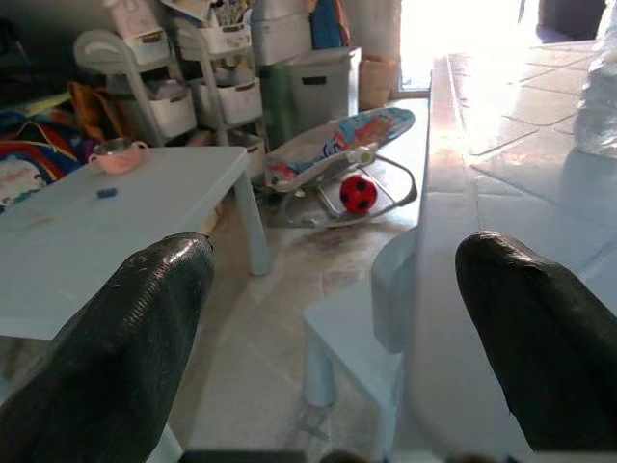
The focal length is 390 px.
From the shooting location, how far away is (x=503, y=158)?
28.1 centimetres

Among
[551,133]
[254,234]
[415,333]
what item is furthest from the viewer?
[254,234]

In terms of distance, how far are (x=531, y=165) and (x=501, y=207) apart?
0.070 m

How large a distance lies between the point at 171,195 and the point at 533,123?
801 millimetres

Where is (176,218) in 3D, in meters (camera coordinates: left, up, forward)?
(0.290, 0.026, 0.849)

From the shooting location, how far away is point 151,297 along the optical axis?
0.228 feet

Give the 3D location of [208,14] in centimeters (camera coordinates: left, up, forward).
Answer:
(37.1, 78.2, 142.0)

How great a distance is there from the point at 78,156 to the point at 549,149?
135.1 cm

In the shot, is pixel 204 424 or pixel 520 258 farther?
pixel 204 424

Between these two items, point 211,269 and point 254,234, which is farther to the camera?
point 254,234

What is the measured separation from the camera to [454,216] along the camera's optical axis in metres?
0.218

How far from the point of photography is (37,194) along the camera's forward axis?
1027 millimetres

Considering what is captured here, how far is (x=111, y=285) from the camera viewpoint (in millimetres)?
71

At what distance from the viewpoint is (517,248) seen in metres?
0.084

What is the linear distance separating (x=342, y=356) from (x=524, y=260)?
26.48 inches

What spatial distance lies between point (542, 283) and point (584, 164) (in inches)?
9.66

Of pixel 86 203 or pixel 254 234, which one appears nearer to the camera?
pixel 86 203

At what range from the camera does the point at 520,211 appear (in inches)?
8.57

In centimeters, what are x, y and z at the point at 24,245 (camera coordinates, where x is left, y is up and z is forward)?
(60.4, -3.1, 82.6)

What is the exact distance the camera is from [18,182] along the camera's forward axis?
45.11 inches

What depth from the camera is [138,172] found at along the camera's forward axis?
3.548ft

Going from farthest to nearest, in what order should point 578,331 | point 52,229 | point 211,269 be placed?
point 52,229 → point 211,269 → point 578,331
